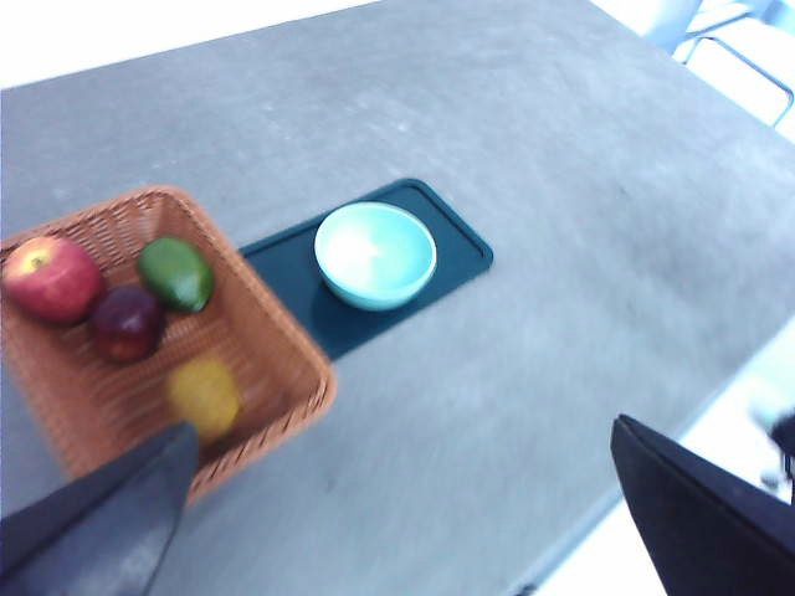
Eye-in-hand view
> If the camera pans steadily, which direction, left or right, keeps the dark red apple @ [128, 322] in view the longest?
left
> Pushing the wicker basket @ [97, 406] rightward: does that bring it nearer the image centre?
yes
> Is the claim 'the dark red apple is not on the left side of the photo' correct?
no
